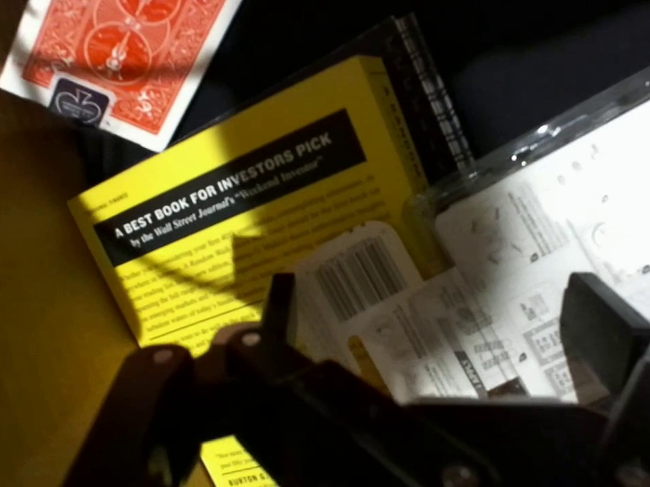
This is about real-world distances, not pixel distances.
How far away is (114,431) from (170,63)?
16.9 cm

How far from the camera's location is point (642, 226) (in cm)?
16.7

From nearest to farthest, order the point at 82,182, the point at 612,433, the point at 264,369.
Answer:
the point at 612,433
the point at 264,369
the point at 82,182

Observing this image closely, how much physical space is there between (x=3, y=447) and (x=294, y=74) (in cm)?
16.6

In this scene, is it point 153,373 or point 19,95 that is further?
point 19,95

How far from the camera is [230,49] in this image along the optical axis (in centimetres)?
22.1

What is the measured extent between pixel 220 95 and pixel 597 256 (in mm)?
166

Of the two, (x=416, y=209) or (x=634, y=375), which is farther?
(x=416, y=209)

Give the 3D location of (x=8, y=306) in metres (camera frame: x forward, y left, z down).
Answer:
(0.175, 0.109, 0.022)

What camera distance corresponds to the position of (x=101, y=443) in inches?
3.34

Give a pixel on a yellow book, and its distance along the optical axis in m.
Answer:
(208, 258), 0.200 m

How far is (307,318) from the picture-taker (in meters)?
0.19

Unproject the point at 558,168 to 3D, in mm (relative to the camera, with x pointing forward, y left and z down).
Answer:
(172, -82, -26)

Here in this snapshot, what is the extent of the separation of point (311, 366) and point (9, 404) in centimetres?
11.9

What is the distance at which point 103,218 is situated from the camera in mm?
208

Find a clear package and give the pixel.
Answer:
(580, 203)

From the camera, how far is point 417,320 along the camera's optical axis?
18.1 centimetres

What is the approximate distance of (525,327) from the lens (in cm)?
17.3

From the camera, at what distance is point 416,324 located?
18.2 centimetres
